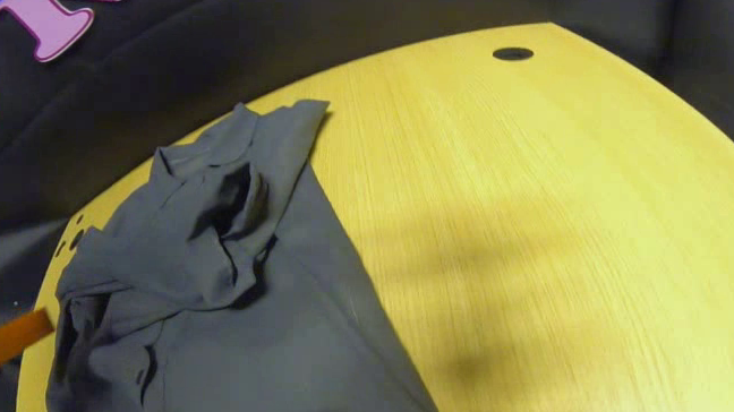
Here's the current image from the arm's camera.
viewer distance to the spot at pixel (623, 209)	0.212 m
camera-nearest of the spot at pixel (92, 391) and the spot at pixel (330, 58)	the spot at pixel (92, 391)
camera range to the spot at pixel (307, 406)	0.181 m
